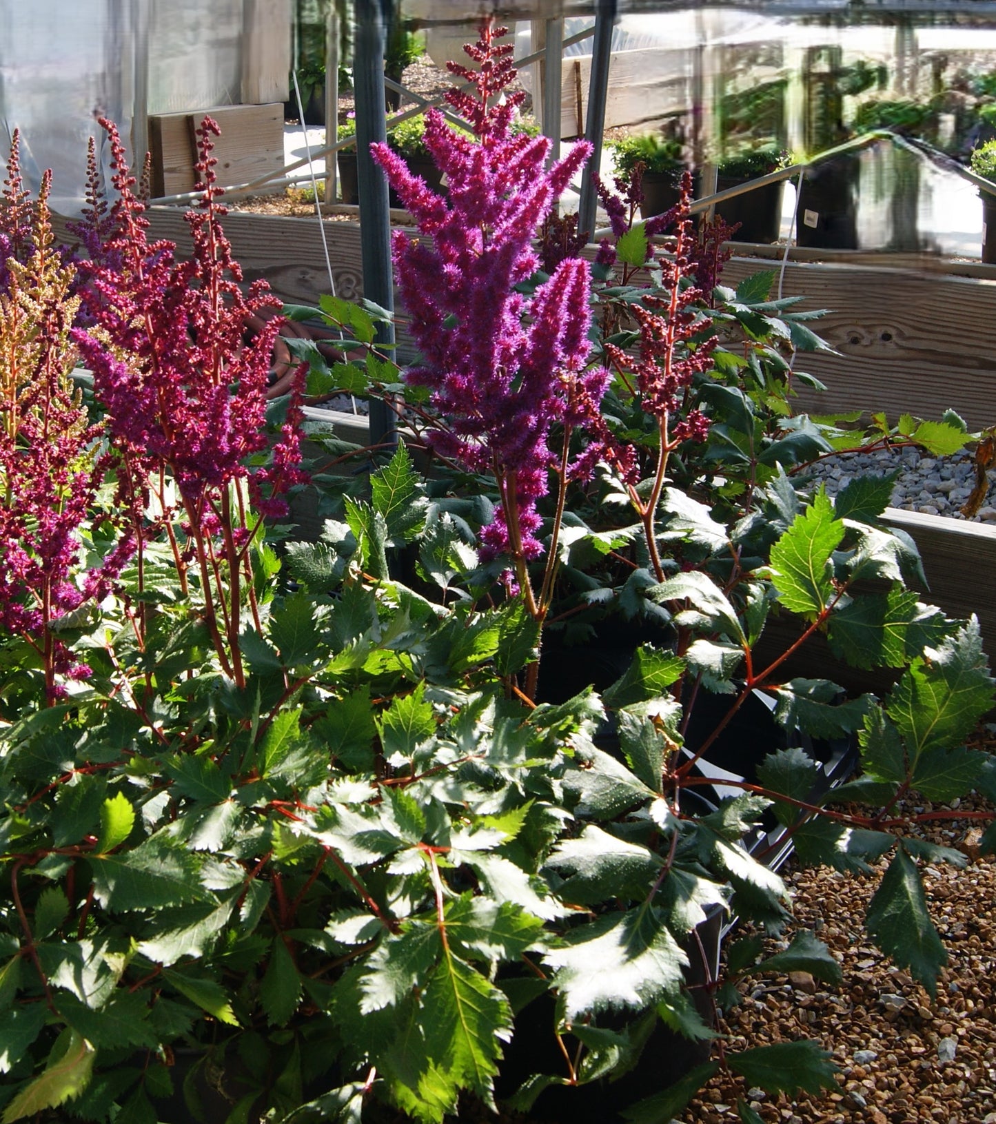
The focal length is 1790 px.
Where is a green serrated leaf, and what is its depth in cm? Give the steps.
Location: (906, 922)
Endpoints: (896, 849), (932, 996)
Size in pixels = √((932 − 896)² + (996 − 849)²) = 151 px
Real size ≈ 9.5 cm
Depth = focal length × real size / size in pixels = 1790 × 9.5 / 151 = 112.6 cm
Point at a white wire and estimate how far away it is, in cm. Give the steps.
Location: (313, 189)
Endpoints: (293, 71), (354, 415)
Size in pixels = √((354 − 293)² + (415 − 71)²) = 349 px
Real size ≈ 47.4 cm
Depth = focal length × real size / size in pixels = 1790 × 47.4 / 349 = 243.1 cm
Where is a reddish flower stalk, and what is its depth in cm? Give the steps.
Location: (486, 307)
Endpoints: (481, 28), (540, 617)
Size in pixels = √((540 − 481)² + (617 − 28)²) = 592 px
Real size ≈ 40.2 cm
Depth = focal length × real size / size in pixels = 1790 × 40.2 / 592 = 121.6 cm
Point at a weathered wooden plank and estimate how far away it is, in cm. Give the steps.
Location: (231, 147)
Endpoints: (151, 158), (282, 133)
Size in pixels = √((282 − 151)² + (158 − 133)²) = 133 px
Real size ≈ 28.2 cm
Depth = focal length × real size / size in pixels = 1790 × 28.2 / 133 = 379.5 cm
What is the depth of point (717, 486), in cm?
166.2
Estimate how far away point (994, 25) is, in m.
1.18
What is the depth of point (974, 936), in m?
1.48
